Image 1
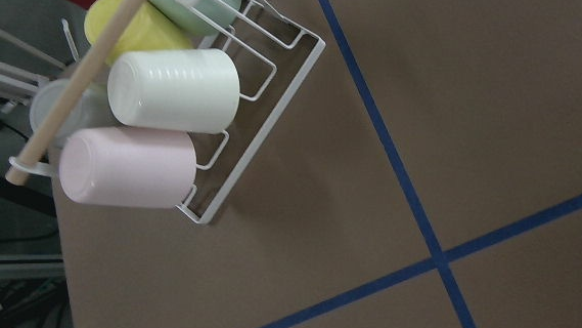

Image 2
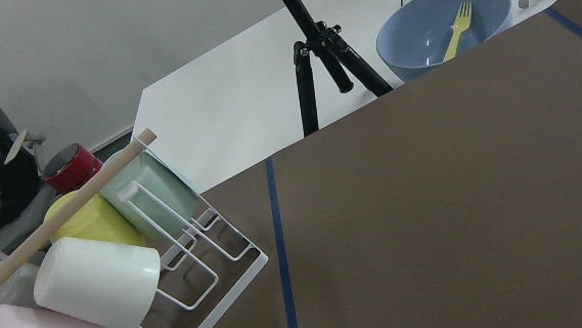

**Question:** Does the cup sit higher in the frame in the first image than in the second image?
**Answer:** yes

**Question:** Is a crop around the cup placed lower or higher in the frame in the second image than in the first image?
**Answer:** lower

